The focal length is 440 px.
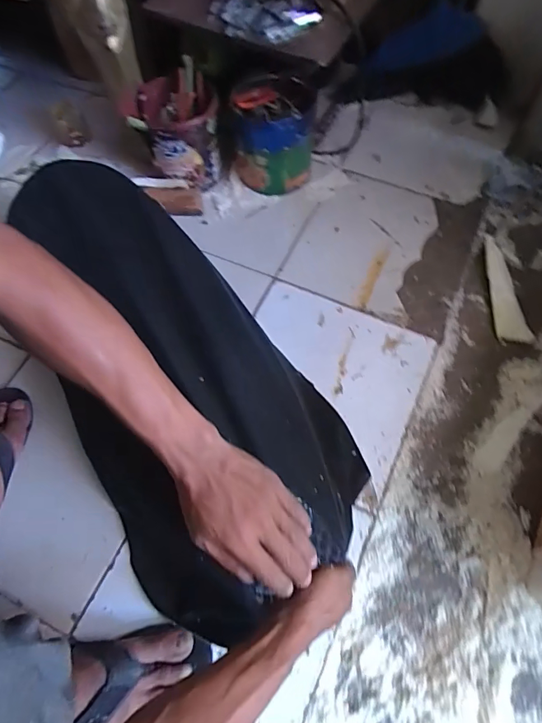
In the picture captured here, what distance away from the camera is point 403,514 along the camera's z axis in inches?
24.09

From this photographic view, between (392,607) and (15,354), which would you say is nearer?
(392,607)

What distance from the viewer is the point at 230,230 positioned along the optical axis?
81.1cm

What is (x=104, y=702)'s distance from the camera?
0.475m

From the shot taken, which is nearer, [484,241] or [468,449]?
[468,449]

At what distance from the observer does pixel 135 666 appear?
0.492 m

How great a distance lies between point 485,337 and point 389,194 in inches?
12.70

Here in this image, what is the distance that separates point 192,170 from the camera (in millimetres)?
788

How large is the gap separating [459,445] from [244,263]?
0.456 meters

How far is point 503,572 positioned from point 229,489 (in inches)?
15.78

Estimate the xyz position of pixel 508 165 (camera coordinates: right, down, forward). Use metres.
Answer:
(0.457, -0.377, 0.852)

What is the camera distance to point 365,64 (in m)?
0.921

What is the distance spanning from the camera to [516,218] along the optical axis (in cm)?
83.7

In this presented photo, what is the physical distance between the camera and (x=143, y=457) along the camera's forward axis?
0.567 metres

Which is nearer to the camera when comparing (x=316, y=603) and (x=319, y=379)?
(x=316, y=603)

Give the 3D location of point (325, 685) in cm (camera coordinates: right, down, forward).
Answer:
(6.5, 38.3, 52.4)

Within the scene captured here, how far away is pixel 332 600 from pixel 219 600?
136 mm

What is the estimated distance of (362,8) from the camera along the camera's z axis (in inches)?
29.63

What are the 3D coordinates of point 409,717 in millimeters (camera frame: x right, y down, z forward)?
(157, 405, 505)

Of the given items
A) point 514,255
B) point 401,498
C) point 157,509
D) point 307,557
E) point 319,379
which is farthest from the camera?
point 514,255

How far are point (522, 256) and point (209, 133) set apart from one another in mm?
597

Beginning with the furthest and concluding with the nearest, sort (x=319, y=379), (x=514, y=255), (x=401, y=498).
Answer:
(x=514, y=255) → (x=319, y=379) → (x=401, y=498)

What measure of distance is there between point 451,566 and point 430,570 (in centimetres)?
2.8
